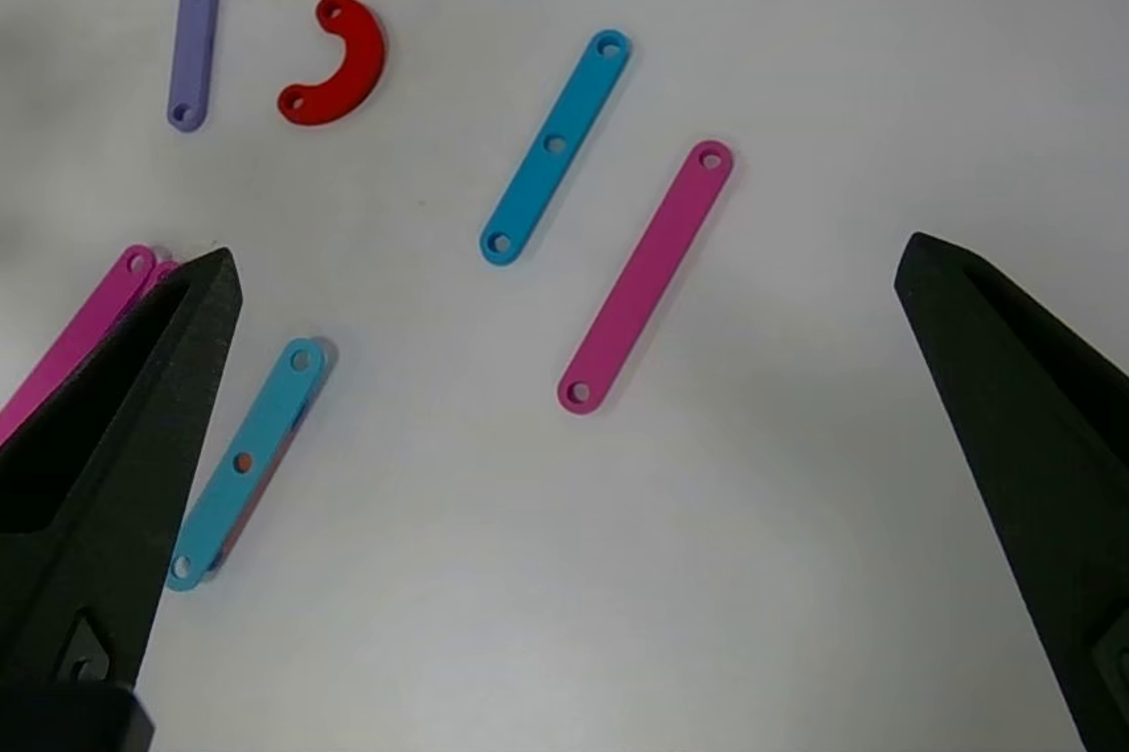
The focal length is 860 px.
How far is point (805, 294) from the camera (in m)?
0.347
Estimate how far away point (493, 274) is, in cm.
37.9
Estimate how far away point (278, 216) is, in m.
0.412
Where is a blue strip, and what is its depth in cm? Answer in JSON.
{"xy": [541, 172], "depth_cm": 37.9}
